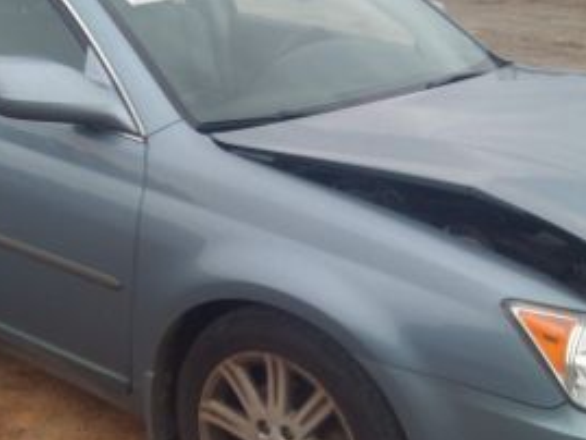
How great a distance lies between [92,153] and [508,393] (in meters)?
1.28

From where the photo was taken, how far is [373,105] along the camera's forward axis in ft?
9.97

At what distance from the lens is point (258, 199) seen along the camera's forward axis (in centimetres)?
255

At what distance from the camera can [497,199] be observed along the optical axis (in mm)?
2329

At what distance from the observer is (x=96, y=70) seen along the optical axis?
2842mm

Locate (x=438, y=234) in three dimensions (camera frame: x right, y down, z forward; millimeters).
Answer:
(325, 33, 2391)

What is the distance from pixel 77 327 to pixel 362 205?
3.20 ft

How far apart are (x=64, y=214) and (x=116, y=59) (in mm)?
443

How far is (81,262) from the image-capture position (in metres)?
2.86

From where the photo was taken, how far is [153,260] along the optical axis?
270 cm

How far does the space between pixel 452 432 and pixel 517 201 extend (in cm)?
52

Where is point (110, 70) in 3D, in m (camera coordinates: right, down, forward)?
(-0.49, -0.40, 2.82)

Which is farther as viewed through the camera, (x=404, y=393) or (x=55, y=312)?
(x=55, y=312)

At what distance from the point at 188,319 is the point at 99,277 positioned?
30 centimetres

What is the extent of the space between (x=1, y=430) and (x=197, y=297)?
1109 mm

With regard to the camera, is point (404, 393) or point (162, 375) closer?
point (404, 393)

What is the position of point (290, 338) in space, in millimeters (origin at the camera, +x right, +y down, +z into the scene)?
(-6, 281, 2477)

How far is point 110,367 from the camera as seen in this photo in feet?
9.62

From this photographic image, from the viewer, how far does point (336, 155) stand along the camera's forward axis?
257 cm

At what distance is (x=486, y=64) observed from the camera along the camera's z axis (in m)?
3.72
